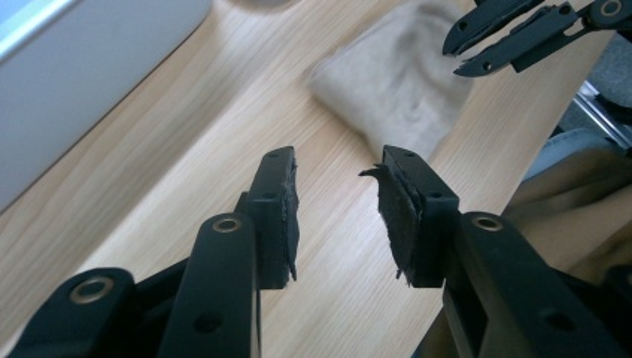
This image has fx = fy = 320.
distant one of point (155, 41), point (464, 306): point (155, 41)
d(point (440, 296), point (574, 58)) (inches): 8
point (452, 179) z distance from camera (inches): 8
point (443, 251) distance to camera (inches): 3
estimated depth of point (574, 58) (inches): 10
